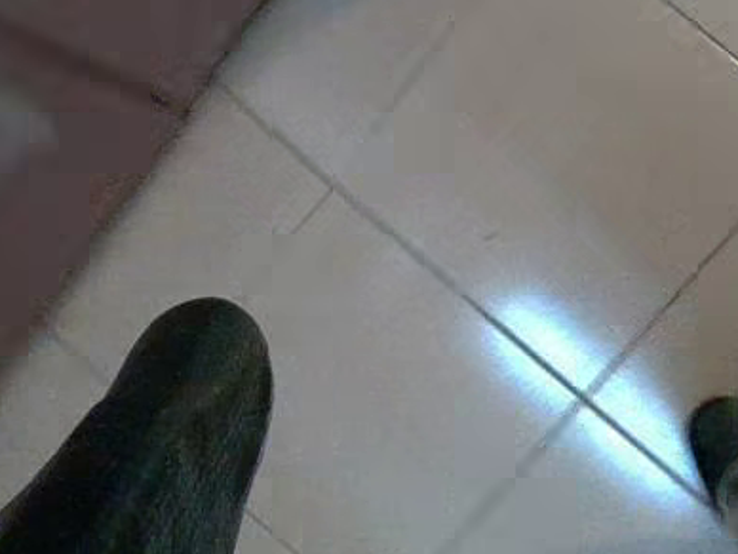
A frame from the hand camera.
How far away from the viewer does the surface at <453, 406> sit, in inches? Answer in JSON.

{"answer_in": 25.8}

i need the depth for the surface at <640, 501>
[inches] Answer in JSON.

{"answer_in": 24.5}

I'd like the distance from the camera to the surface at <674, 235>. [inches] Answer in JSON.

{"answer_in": 23.9}

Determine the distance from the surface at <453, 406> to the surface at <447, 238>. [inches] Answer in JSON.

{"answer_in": 5.6}

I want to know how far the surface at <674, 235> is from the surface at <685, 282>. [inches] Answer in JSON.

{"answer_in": 1.6}

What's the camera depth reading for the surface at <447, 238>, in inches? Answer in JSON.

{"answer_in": 25.7}

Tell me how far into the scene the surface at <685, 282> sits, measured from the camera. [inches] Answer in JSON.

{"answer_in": 23.9}

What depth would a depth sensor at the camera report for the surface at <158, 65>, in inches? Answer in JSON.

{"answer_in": 24.6}

